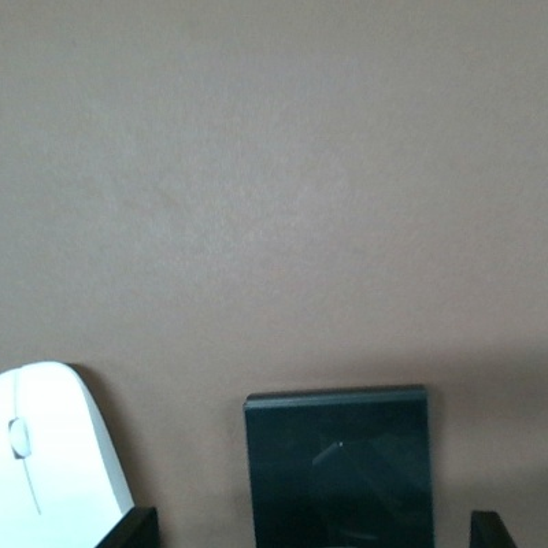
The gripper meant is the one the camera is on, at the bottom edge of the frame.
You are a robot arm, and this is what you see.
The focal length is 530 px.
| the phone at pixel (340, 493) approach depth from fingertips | 44 millimetres. |
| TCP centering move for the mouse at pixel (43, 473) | 107 millimetres left, then 1 millimetre up. |
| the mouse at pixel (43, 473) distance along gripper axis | 38 millimetres. |
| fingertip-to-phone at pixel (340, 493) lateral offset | 6 millimetres right. |
